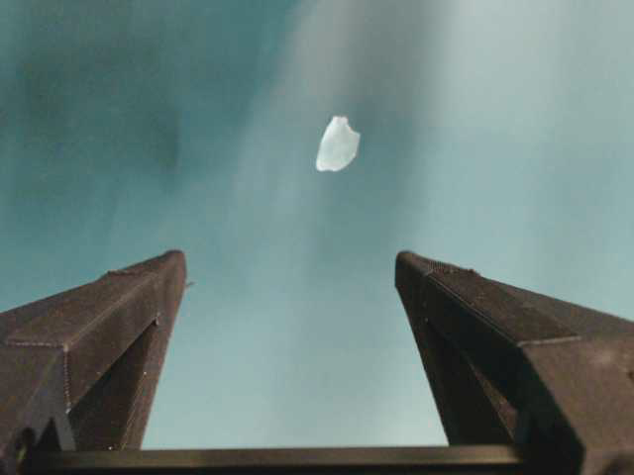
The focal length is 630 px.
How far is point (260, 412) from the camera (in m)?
0.196
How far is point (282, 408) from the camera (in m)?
0.197
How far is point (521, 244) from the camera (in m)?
0.206
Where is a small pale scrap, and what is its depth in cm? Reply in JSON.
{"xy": [340, 141], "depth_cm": 19.9}
